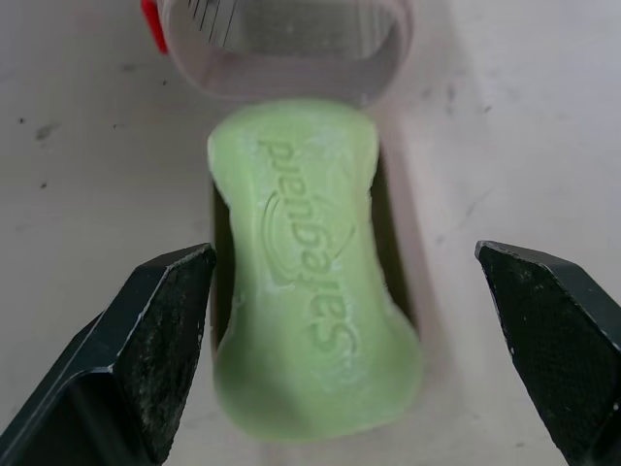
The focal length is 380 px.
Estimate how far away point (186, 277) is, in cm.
8.0
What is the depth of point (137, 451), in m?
0.061
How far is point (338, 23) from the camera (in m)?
0.151
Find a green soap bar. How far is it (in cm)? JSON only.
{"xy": [317, 358], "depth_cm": 8.4}
